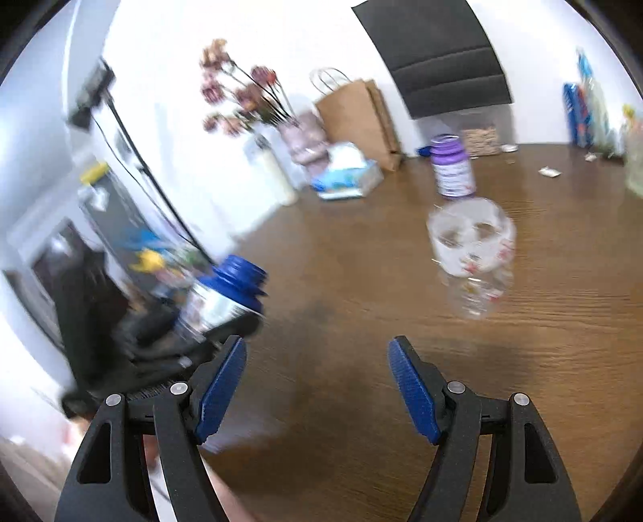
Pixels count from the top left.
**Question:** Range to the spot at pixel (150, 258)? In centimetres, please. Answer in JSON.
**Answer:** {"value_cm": 209.8}

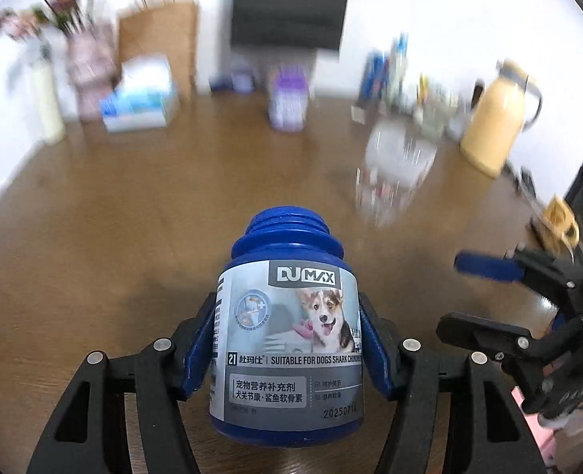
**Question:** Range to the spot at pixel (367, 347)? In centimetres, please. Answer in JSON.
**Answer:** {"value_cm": 8.2}

